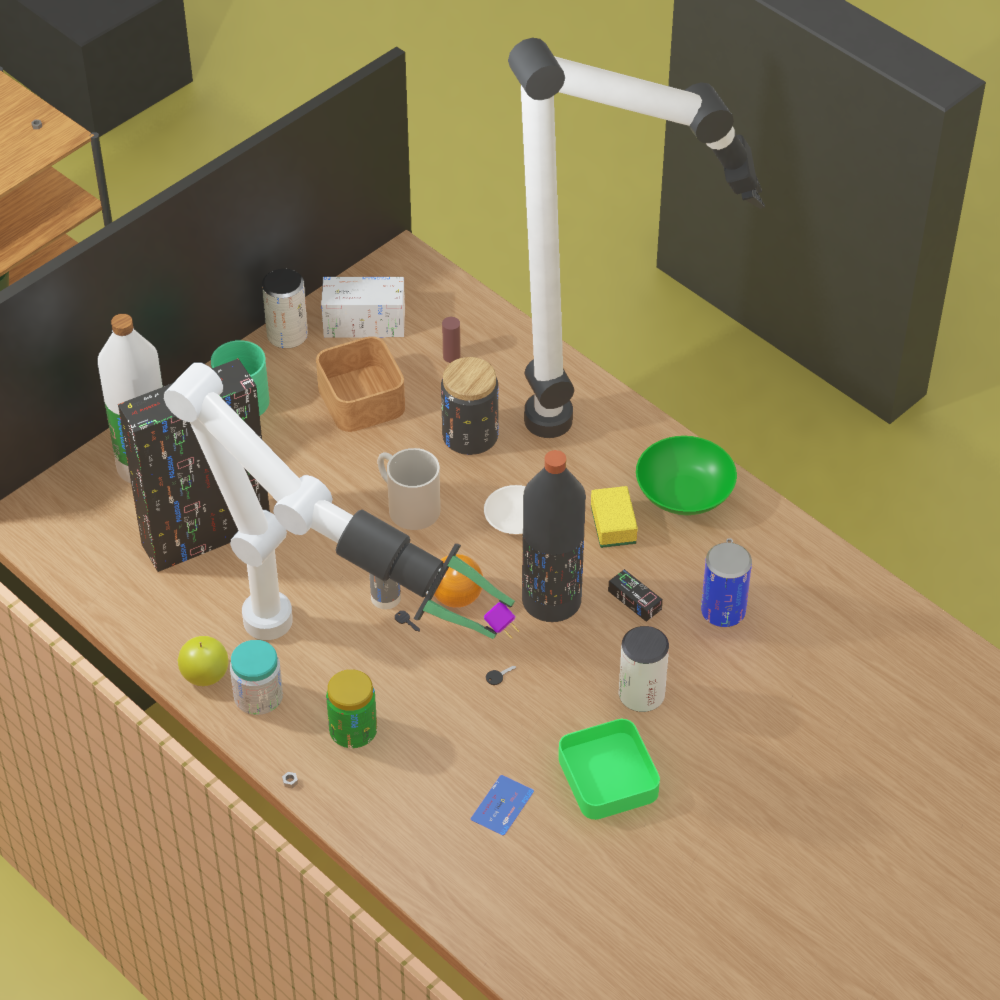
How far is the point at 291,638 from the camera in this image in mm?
3623

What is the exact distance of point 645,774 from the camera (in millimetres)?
3465

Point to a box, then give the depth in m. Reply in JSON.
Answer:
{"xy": [182, 472], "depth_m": 3.576}

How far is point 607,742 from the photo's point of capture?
11.482ft

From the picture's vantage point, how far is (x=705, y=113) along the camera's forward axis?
3.42 m

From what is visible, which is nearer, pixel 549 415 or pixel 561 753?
pixel 561 753

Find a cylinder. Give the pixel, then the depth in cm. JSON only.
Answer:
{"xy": [451, 339], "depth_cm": 394.5}

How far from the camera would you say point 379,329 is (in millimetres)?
4008

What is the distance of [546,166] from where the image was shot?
11.360 ft

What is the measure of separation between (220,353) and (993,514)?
1.63m

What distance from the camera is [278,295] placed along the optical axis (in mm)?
3914

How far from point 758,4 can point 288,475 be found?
5.321 feet

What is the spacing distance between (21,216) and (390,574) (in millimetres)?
1377

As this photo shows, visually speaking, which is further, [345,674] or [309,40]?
[309,40]

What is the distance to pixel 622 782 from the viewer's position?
11.338ft

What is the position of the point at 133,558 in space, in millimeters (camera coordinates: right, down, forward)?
(-547, 87, 3721)

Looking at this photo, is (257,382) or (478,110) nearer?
(257,382)

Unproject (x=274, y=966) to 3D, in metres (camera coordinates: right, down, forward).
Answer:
(-0.313, 0.648, 3.462)

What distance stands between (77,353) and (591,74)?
913 millimetres
